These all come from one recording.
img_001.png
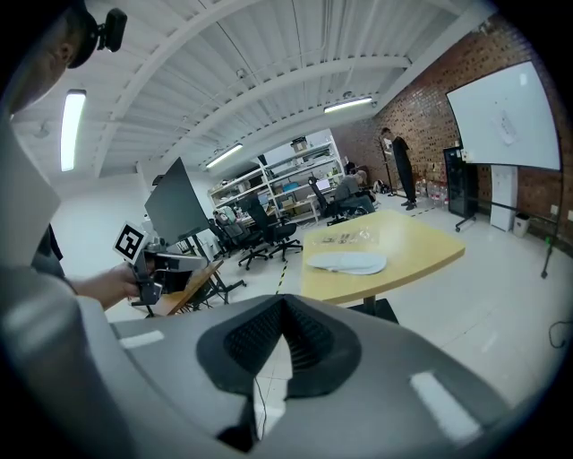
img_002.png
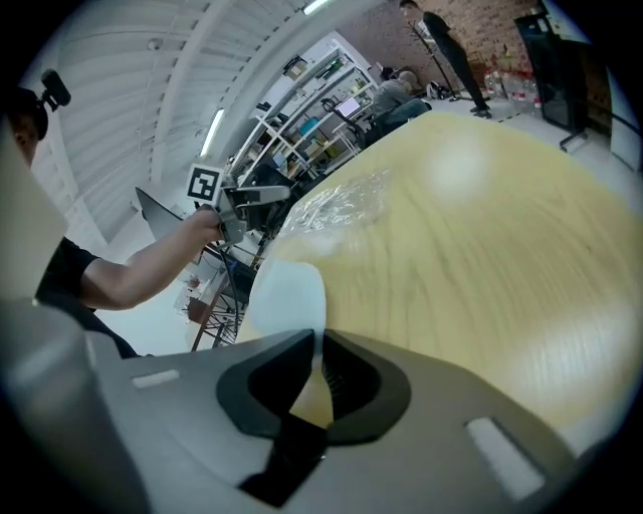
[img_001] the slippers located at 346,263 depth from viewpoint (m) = 0.5
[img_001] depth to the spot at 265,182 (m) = 3.5
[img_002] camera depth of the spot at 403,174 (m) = 0.2
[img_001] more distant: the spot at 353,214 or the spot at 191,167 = spot at 191,167
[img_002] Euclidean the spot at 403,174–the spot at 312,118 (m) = 3.2
